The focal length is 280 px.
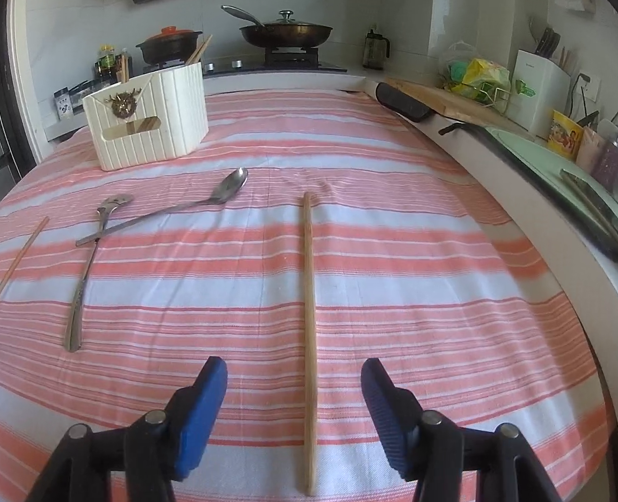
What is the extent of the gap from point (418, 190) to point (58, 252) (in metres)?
0.382

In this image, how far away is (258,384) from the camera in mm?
130

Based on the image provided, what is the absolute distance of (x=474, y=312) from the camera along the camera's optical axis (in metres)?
0.169

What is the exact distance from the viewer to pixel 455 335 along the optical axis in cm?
15.6

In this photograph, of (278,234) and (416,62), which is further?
(416,62)

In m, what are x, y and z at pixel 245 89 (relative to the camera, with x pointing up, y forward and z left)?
(0.443, 0.658, 0.161)

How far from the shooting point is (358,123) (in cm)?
45.2

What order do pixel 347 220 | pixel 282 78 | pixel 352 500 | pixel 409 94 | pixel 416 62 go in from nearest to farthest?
pixel 352 500 → pixel 347 220 → pixel 409 94 → pixel 282 78 → pixel 416 62

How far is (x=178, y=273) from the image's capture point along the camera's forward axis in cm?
18.5

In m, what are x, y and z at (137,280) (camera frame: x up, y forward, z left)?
(-0.018, 0.178, 0.125)

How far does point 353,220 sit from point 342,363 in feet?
0.425

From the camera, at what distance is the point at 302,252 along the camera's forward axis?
7.95 inches

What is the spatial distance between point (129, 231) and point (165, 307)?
0.349 feet

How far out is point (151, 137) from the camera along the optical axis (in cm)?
30.7

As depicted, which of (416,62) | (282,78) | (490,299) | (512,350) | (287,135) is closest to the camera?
(512,350)

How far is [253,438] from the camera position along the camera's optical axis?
0.108 metres

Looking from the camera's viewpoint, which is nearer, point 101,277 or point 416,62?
point 101,277

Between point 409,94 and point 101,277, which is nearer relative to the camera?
point 101,277

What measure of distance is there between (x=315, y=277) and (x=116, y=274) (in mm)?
152

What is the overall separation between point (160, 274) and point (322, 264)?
0.385 ft

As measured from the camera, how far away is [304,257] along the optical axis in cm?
19.9

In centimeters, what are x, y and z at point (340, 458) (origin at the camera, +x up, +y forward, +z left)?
(-9.3, 10.1, -1.6)

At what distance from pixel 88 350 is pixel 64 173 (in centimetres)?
40.7
